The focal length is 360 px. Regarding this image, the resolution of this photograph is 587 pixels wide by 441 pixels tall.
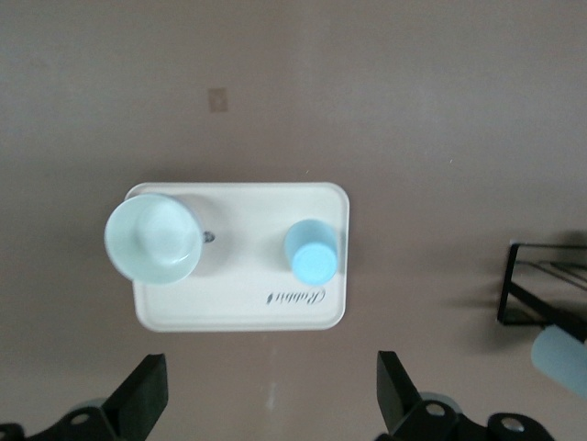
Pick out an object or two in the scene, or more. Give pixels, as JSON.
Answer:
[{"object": "rack", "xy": [541, 294]}]

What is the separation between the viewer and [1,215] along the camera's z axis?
0.48m

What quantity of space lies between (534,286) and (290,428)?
45.1 centimetres

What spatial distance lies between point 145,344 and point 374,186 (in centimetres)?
41.6

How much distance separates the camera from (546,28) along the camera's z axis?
1.487 feet

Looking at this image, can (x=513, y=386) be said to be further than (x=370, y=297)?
Yes

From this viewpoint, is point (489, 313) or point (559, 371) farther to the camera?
point (489, 313)

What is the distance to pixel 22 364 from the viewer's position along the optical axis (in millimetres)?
540

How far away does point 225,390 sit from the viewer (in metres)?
0.56

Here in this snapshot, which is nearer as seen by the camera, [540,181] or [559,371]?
[559,371]

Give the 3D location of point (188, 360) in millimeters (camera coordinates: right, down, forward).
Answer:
(-168, 211, 550)

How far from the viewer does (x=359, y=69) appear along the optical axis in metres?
0.46

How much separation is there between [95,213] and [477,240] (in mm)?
546

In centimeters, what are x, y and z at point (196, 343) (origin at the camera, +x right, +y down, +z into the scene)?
(-15.3, 18.2, 54.4)

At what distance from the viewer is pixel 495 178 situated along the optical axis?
49.9 cm

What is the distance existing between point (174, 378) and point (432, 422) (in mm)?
546

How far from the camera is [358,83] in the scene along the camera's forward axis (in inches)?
18.15

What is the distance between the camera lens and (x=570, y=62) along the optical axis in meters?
0.47
